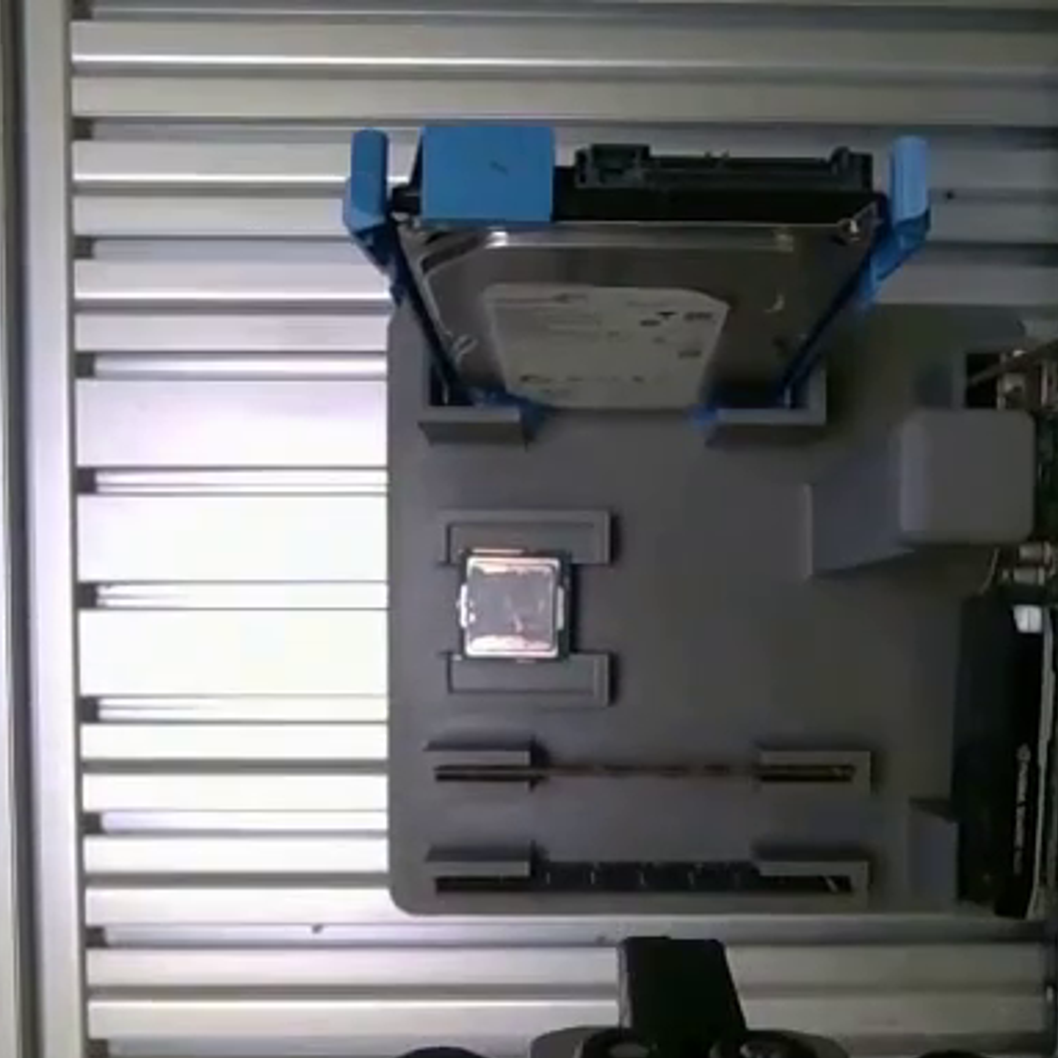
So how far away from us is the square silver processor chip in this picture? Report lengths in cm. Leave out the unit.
35.6
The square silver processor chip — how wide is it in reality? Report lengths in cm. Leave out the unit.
3.4
